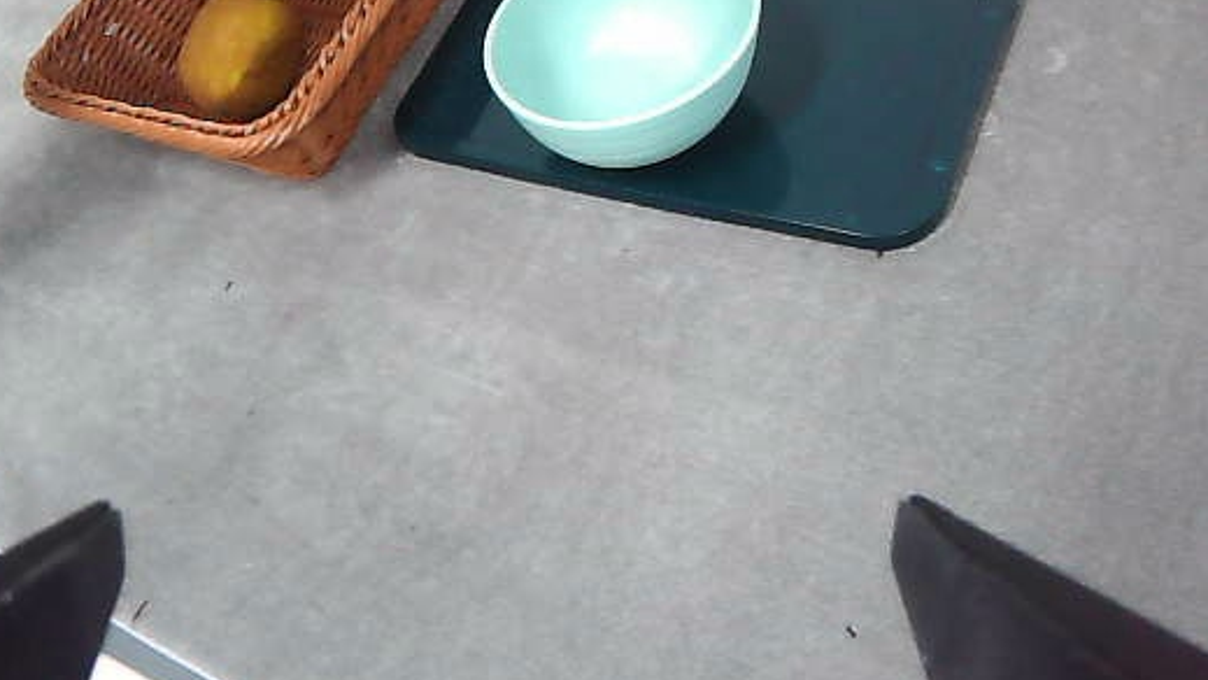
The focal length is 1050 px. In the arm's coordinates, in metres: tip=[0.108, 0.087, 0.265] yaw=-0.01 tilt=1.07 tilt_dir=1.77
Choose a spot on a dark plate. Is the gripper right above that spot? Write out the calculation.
Dark plate: pixel (885, 75)
Where the gripper would land: below the picture
Offset right in the picture ≈ 0.088 m
Offset up in the picture ≈ 0.304 m
Picture right, in the arm's axes = (cos(yaw), sin(yaw)) = (cos(-0.01), sin(-0.01)) = (1.000, -0.010)
Picture up, in the arm's axes = (-sin(yaw), cos(yaw)) = (0.010, 1.000)
Move = offset right × picture right + offset up × picture up = 0.088 × (1.000, -0.010) + 0.304 × (0.010, 1.000) = (0.091, 0.303) m
New position = tip + move = (0.108, 0.087) + (0.091, 0.303) = (0.199, 0.390) m
Length of the move = √(0.091² + 0.303²) = 0.316 m
Lined up (within 0.02 m)? 0.316 ≥ 0.02, so no
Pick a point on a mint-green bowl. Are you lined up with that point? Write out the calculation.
Mint-green bowl: pixel (627, 40)
Where the gripper would land: below the picture
Offset right in the picture ≈ -0.019 m
Offset up in the picture ≈ 0.349 m
Picture right, in the arm's axes = (cos(yaw), sin(yaw)) = (cos(-0.01), sin(-0.01)) = (1.000, -0.010)
Picture up, in the arm's axes = (-sin(yaw), cos(yaw)) = (0.010, 1.000)
Move = offset right × picture right + offset up × picture up = -0.019 × (1.000, -0.010) + 0.349 × (0.010, 1.000) = (-0.016, 0.349) m
New position = tip + move = (0.108, 0.087) + (-0.016, 0.349) = (0.092, 0.436) m
Length of the move = √((-0.016)² + 0.349²) = 0.349 m
Lined up (within 0.02 m)? 0.349 ≥ 0.02, so no
